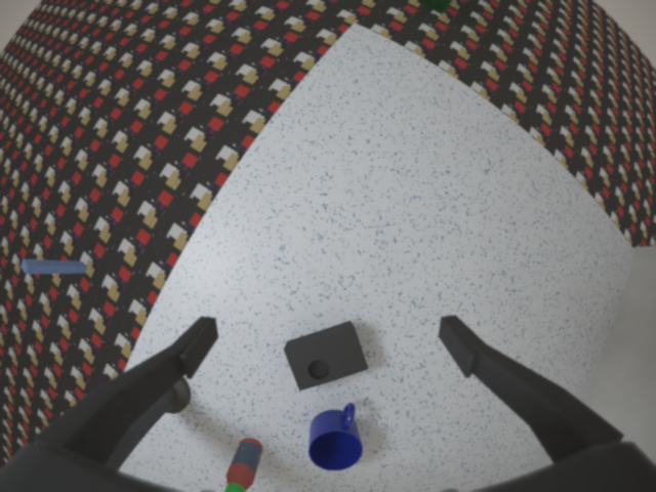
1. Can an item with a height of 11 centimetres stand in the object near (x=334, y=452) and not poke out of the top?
no
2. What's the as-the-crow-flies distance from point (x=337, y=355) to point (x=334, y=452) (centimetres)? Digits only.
20
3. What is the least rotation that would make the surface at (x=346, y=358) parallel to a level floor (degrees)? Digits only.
0
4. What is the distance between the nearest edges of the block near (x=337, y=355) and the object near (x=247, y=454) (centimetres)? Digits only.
15
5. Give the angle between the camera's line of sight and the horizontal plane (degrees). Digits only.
86
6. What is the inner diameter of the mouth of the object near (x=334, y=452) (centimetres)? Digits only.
8
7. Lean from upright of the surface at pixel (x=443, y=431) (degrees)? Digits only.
90
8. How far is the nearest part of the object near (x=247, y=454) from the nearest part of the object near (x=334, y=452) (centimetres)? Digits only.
9
